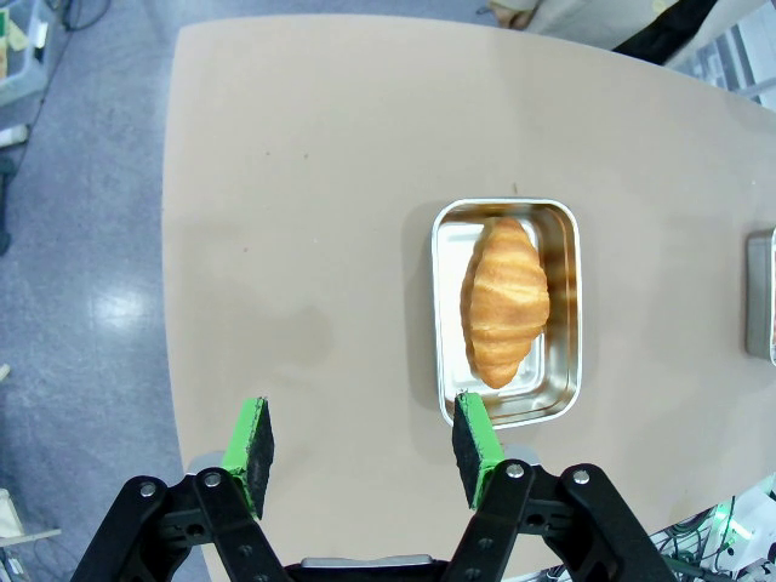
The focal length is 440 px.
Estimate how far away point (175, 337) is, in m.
0.36
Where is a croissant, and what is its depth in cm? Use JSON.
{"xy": [505, 297], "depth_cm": 34.6}
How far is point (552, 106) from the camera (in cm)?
38.4
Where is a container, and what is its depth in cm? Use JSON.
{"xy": [542, 391], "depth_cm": 39.1}
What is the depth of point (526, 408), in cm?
38.2
